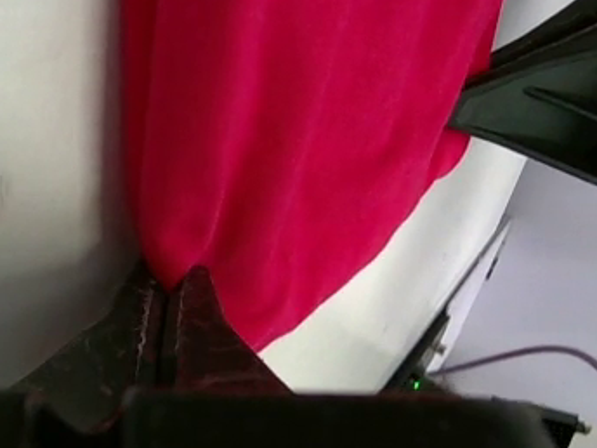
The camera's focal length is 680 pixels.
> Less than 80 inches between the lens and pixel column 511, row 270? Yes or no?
yes
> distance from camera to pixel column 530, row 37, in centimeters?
around 27.7 centimeters
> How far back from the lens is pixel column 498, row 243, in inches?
around 31.5 inches
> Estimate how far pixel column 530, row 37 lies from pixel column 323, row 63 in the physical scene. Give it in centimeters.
around 15.9 centimeters
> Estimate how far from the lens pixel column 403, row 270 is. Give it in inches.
around 15.9 inches
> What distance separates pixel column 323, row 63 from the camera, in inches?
around 5.8 inches
